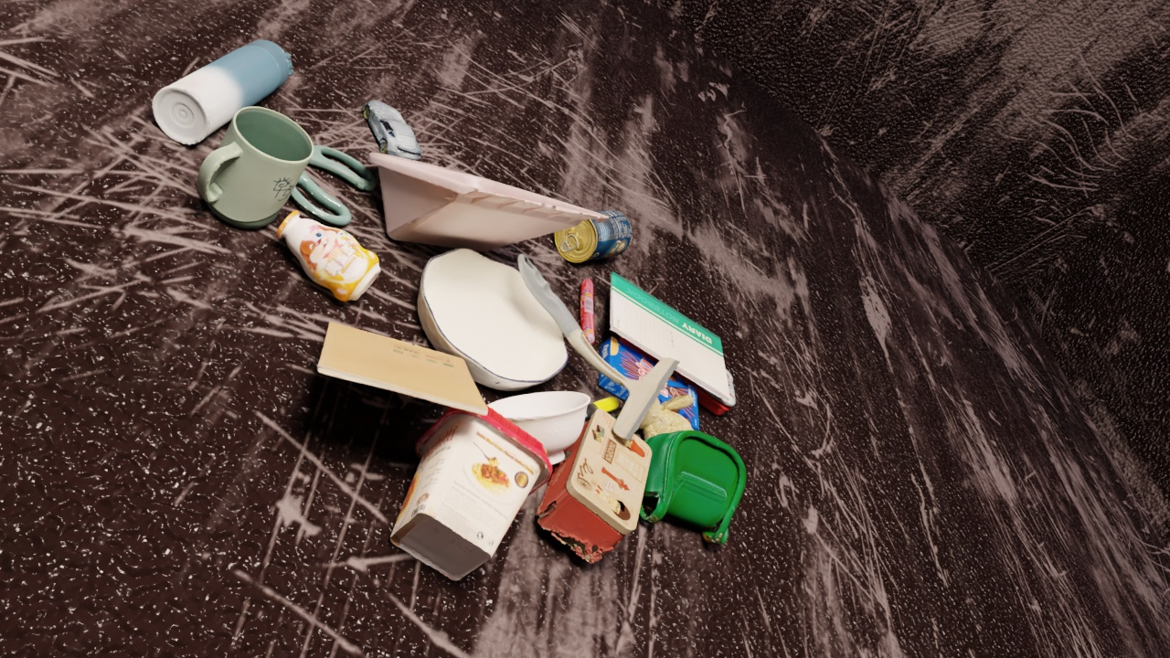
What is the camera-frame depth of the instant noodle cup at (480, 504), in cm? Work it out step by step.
Opposite edges: (510, 421), (413, 557)
Physical span parallel to the image plane ~ 15.4 cm
Span in pixels = sqrt((510 - 413)**2 + (557 - 421)**2) = 167 px
Focal length ~ 840 px
Distance = focal length * physical span / span in pixels = 840 * 15.4 / 167 = 77.5 cm
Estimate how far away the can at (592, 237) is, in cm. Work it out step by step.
Opposite edges: (559, 254), (630, 222)
Physical span parallel to the image plane ~ 11.9 cm
Span in pixels = sqrt((630 - 559)**2 + (254 - 222)**2) = 78 px
Distance = focal length * physical span / span in pixels = 840 * 11.9 / 78 = 128.2 cm
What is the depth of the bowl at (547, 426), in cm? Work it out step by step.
Opposite edges: (489, 404), (590, 404)
Physical span parallel to the image plane ~ 10.9 cm
Span in pixels = 590 - 489 = 101 px
Distance = focal length * physical span / span in pixels = 840 * 10.9 / 101 = 90.7 cm
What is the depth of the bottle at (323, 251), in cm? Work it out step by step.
Opposite edges: (283, 219), (370, 286)
Physical span parallel to the image plane ~ 11.7 cm
Span in pixels = sqrt((370 - 283)**2 + (286 - 219)**2) = 110 px
Distance = focal length * physical span / span in pixels = 840 * 11.7 / 110 = 89.3 cm
